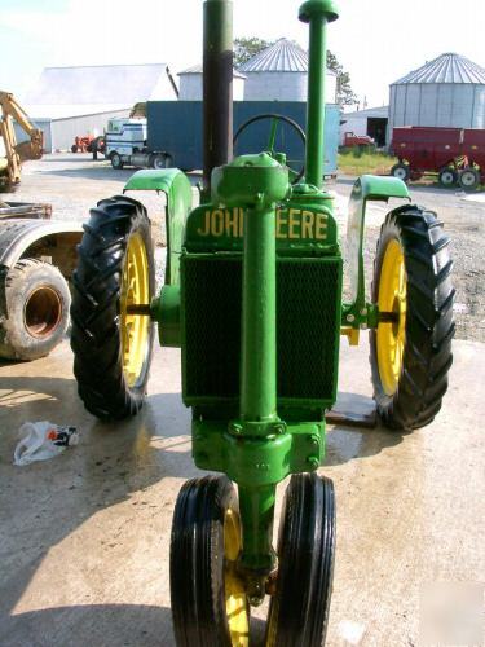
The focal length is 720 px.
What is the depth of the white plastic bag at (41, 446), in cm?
390.6
